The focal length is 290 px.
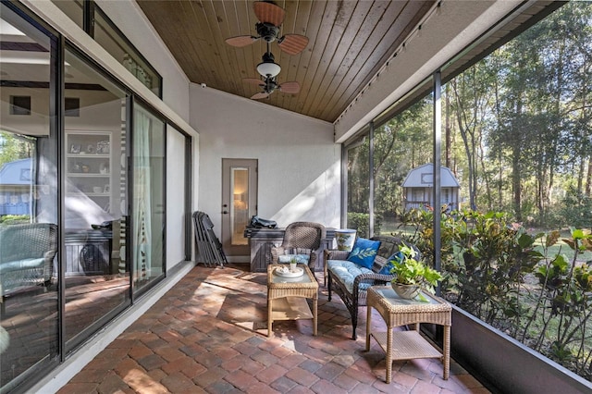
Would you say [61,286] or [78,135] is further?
[78,135]

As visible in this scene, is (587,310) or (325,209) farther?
(325,209)

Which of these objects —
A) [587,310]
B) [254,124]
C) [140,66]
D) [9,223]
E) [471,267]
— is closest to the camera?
[587,310]

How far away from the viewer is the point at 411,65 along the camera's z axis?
9.05 feet

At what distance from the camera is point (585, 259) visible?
1510 millimetres

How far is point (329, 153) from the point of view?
19.8 ft

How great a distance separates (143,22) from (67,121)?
1464 mm

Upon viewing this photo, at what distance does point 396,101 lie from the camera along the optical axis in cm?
353

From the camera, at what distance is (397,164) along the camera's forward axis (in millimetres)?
3834

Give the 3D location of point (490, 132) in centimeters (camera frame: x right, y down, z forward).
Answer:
(144, -48, 212)

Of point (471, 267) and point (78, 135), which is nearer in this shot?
point (471, 267)

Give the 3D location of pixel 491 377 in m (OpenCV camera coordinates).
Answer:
(1.37, 1.26, 2.00)

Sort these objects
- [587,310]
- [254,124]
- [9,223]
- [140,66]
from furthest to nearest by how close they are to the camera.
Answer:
[254,124] → [140,66] → [9,223] → [587,310]

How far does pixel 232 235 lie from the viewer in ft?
19.0

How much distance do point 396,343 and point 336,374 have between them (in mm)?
546

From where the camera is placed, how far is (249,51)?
3.76 m

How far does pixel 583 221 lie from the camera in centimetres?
151

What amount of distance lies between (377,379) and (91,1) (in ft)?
12.5

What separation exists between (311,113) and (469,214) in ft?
13.2

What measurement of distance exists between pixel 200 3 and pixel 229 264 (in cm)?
423

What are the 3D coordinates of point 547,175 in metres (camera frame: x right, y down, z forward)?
(1.50, -0.13, 1.70)

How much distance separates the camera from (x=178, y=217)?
191 inches

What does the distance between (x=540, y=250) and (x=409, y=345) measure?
115 cm
